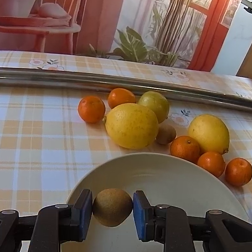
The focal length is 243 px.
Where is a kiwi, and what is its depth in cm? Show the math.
Pixel: (112, 207)
Edges: (112, 188), (112, 227)
Size in pixels = 227 - 188 = 39 px
True size ≈ 2.4 cm
Depth = focal length * true size / size in pixels = 243 * 2.4 / 39 = 15.0 cm
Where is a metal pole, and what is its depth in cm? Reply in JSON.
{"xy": [83, 81], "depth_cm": 35.1}
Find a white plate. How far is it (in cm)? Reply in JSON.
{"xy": [180, 178], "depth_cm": 26.2}
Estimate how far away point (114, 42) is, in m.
0.75
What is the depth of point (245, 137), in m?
0.38
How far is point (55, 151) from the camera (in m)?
0.27
